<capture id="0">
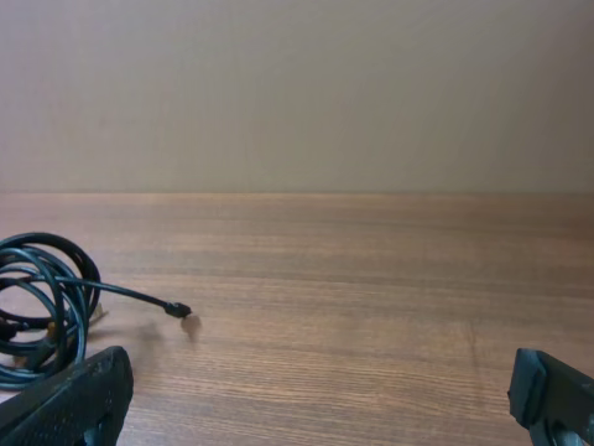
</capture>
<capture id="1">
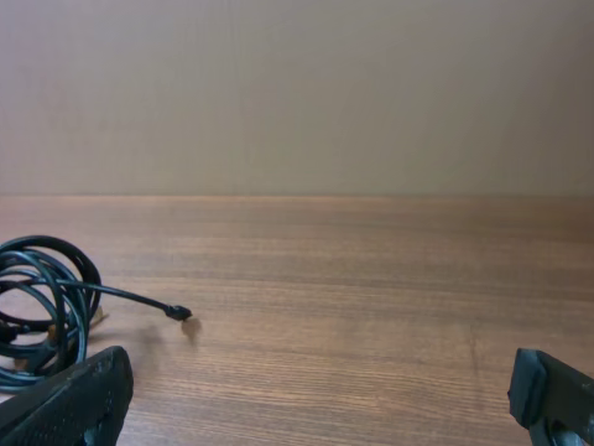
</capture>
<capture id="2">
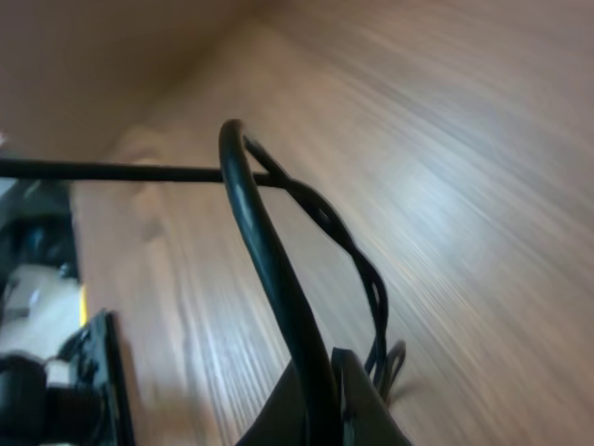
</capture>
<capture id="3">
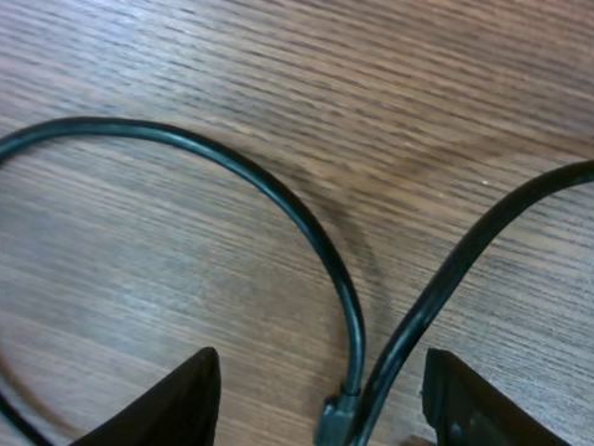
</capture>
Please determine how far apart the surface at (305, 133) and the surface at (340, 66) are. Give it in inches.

Roughly 0.9 inches.

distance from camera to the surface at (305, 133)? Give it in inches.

Roughly 4.8 inches.

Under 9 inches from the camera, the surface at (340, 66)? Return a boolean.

True

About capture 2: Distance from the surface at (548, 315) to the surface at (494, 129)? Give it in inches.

Roughly 7.5 inches.

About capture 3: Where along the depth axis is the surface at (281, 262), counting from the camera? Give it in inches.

Roughly 5.3 inches.

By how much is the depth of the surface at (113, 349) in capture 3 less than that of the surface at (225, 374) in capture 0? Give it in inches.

6.6 inches.

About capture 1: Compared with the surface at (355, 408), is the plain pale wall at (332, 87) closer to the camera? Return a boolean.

False

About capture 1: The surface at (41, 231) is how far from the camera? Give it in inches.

Roughly 23.8 inches.

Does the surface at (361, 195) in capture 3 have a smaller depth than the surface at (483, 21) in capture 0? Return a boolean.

True

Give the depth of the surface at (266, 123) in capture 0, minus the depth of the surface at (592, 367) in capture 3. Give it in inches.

18.7 inches.

